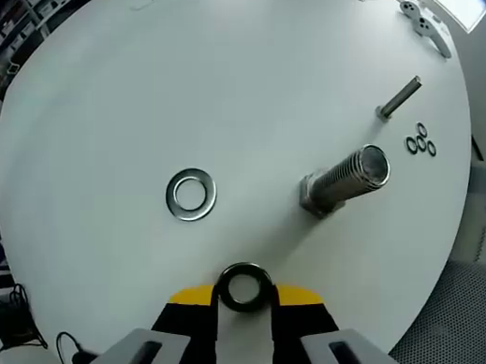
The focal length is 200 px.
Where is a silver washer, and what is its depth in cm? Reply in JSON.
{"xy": [188, 174], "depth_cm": 13.4}
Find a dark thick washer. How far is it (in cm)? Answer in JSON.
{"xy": [249, 269], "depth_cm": 12.3}
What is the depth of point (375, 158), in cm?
6.7
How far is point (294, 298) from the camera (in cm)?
8.4
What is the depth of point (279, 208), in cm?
13.1
